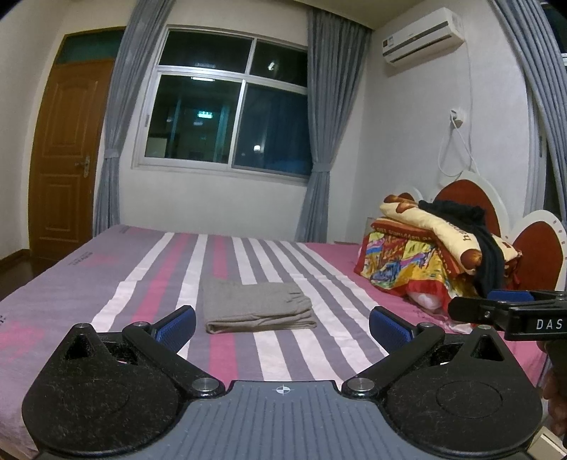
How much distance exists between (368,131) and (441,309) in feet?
6.348

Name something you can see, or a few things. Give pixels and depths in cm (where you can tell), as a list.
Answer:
- window (227,103)
- bed (89,269): 75.4 cm
- folded pants (257,306): 71.5 cm

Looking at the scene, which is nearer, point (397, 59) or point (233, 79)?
point (397, 59)

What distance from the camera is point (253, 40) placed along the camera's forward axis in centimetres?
192.8

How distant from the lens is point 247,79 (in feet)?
6.667

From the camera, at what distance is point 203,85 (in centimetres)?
194.6

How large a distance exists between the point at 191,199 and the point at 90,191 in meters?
0.943

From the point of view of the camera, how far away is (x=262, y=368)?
48.6cm

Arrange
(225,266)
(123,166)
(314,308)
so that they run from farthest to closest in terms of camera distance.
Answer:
(123,166) > (225,266) > (314,308)

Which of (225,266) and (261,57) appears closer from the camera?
(225,266)

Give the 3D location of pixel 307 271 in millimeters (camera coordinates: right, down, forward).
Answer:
(99, 118, 1141)

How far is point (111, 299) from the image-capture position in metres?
0.620

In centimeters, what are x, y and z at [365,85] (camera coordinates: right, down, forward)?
(81.8, -160.6, 225.0)

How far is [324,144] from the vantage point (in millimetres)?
2253

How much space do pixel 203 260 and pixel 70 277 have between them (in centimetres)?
56.4

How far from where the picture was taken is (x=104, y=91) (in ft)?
5.222

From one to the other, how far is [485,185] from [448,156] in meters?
0.390

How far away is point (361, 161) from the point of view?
236.7 centimetres
